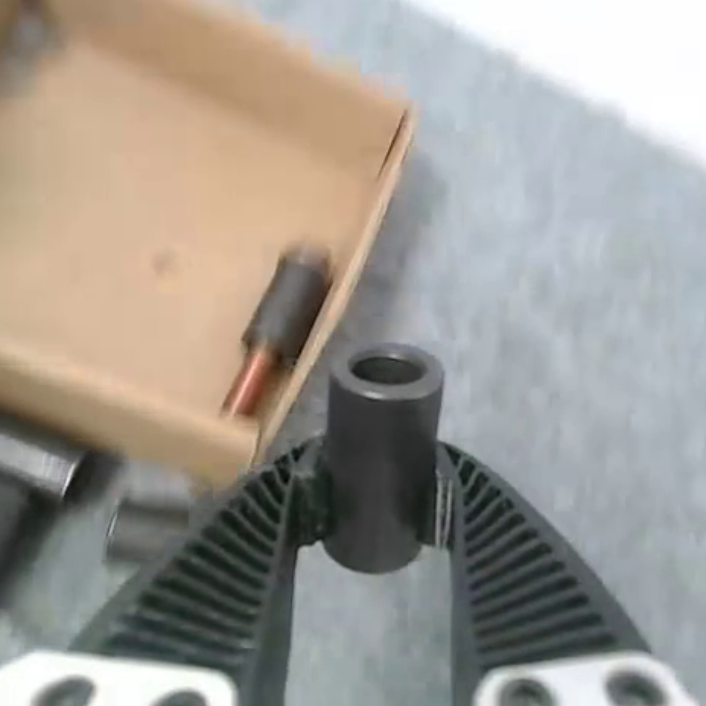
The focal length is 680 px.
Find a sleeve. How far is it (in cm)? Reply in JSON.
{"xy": [385, 417], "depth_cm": 10.6}
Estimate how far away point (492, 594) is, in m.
0.090
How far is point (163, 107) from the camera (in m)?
0.275
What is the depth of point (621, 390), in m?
0.270
